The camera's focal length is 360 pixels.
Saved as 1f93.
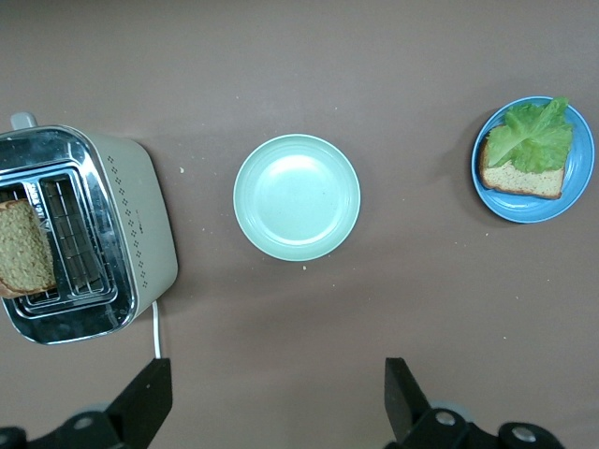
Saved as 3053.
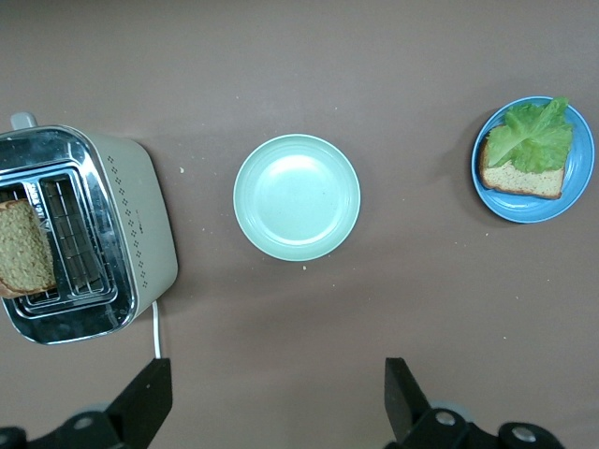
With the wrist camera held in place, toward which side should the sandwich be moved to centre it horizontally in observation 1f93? Left
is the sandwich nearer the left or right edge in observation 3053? Right
